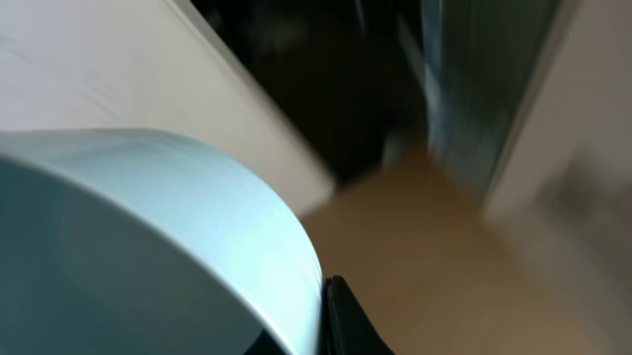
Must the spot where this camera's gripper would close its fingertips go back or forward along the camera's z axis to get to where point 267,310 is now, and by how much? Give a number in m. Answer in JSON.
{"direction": "back", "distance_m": 0.034}

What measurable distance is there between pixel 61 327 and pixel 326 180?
1.085m

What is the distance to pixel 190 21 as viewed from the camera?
53.4 centimetres

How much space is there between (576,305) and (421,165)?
1.939ft

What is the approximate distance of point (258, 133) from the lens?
2.698 ft

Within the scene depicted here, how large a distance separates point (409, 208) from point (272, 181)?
1.593ft

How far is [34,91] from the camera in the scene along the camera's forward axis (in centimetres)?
49.3

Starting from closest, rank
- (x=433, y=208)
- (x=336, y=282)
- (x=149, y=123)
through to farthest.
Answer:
1. (x=336, y=282)
2. (x=149, y=123)
3. (x=433, y=208)

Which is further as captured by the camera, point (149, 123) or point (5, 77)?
point (149, 123)

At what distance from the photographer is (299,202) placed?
120.2 centimetres

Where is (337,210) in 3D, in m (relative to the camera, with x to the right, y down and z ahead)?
(0.071, 0.124, 1.225)

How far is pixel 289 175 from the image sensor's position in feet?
3.391

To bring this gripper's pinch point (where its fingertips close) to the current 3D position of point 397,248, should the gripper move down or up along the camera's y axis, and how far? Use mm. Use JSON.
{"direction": "down", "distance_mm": 208}

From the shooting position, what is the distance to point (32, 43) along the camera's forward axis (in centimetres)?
44.6

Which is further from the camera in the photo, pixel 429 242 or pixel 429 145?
pixel 429 145

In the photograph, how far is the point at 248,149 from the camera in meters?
0.845

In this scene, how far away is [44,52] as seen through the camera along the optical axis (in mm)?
461

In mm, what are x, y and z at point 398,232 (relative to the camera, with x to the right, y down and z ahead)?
(276, 188, 1109)

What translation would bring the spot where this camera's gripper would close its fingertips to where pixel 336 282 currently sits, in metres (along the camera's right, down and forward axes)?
(0.006, -0.006, -0.009)

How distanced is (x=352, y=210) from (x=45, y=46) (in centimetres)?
95.9

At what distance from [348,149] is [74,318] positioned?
1.049 m

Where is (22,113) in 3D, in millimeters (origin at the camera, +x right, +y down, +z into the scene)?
(-477, -103, 511)

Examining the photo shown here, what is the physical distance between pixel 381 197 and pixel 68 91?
37.08 inches

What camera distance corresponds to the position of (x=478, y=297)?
94.5 cm

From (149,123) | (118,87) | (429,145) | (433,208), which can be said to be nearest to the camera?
(118,87)

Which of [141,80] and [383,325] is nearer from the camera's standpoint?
[141,80]

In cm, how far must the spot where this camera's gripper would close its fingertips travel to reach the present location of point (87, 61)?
58.0
